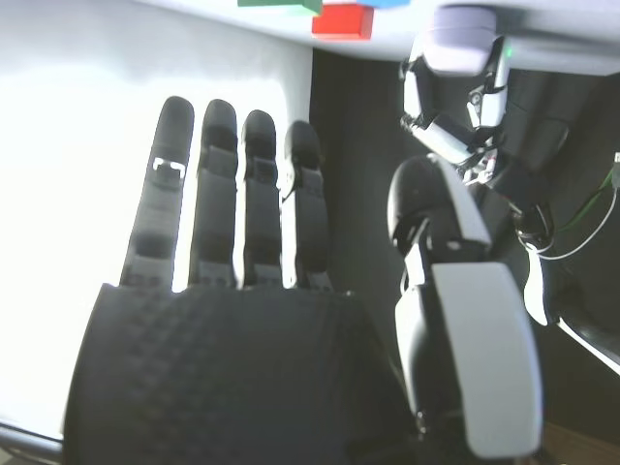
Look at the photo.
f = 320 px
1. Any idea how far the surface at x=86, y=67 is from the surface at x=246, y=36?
That's roughly 27.5 cm.
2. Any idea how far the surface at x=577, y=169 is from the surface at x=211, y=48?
That's roughly 96.4 cm.
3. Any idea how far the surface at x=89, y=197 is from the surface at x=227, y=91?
That's roughly 30.0 cm.
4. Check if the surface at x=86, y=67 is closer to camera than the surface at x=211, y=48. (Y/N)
Y
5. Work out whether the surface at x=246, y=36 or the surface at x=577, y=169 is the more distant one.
I'd go with the surface at x=577, y=169.
